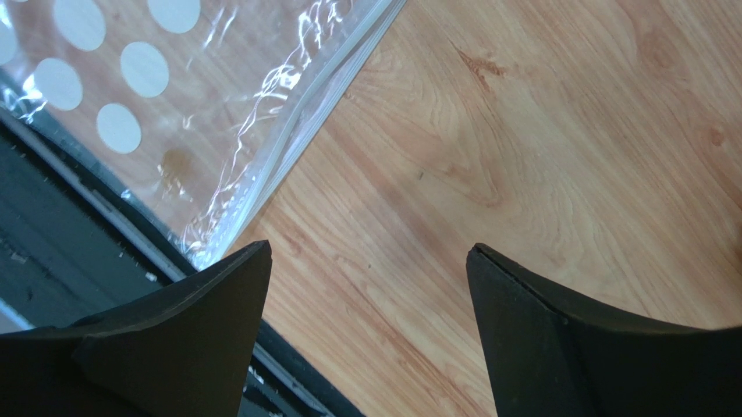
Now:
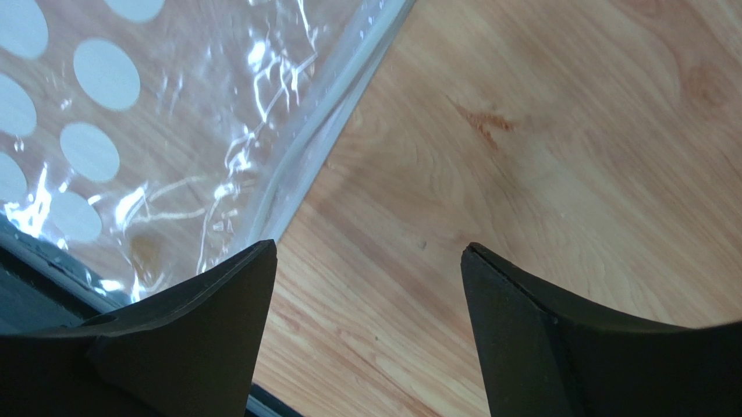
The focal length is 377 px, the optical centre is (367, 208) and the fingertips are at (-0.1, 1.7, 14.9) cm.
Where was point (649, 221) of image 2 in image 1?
[610, 165]
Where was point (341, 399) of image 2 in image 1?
[329, 329]
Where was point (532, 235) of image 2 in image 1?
[513, 172]
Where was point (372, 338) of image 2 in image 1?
[366, 265]
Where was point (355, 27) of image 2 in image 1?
out of view
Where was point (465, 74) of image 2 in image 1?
[468, 25]
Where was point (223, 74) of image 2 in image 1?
[271, 8]
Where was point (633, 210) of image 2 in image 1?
[597, 155]
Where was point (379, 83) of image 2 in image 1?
[398, 27]
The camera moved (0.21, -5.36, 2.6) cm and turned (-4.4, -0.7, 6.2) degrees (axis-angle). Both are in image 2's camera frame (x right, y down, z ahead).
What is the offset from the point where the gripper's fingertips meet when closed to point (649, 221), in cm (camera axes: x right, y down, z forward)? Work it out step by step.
Same point in image 1: (610, 165)
Lens distortion: small
Without the rotation = (610, 165) rotated by (4.4, 0.7, -6.2) degrees = (612, 108)
Parallax in y = 108 − 221 = -113 px
Pixels from centre = 108 − 208 = -100 px
Depth = (focal length × move down − pixels from centre × move ahead) ÷ parallax = (377 × (-5.36) − (-100) × 2.6) ÷ (-113) = (-2020.72 − (-260)) ÷ (-113) = -1760.72 ÷ (-113) = 15.6 cm
Right of the camera = (x − centre x) × depth ÷ focal length = (649 − 367) × 15.6 ÷ 377 = 11.7 cm
Down from the camera = (y − centre y) × depth ÷ focal length = (221 − 208) × 15.6 ÷ 377 = 0.5 cm
From the fingertips = (right, down, depth) − fingertips = (11.7, 0.5, 15.6) − (-0.1, 1.7, 14.9) = (11.8, -1.2, 0.7) cm
Between the fingers? no
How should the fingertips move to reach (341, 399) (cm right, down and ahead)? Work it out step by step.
Same point in image 1: (329, 329)
Lens distortion: small
Without the rotation = (329, 329) rotated by (4.4, 0.7, -6.2) degrees = (346, 301)
Parallax in y = 301 − 399 = -98 px
Pixels from centre = 301 − 208 = 93 px
Depth = (focal length × move down − pixels from centre × move ahead) ÷ parallax = (377 × (-5.36) − 93 × 2.6) ÷ (-98) = (-2020.72 − 241.8) ÷ (-98) = -2262.52 ÷ (-98) = 23.1 cm
Right of the camera ≈ -1.6 cm
Down from the camera ≈ 11.9 cm
From the fingertips = (right, down, depth) − fingertips = (-1.6, 11.9, 23.1) − (-0.1, 1.7, 14.9) = (-1.5, 10.2, 8.2) cm
Between the fingers? no
